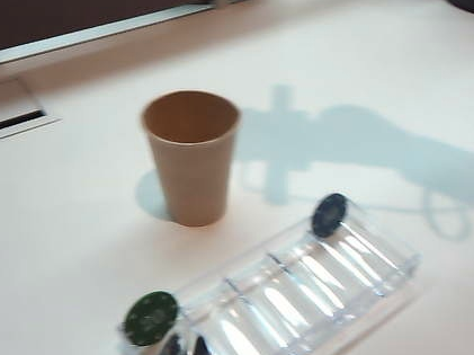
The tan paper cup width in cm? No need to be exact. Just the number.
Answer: 6
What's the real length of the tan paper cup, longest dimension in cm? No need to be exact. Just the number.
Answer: 11
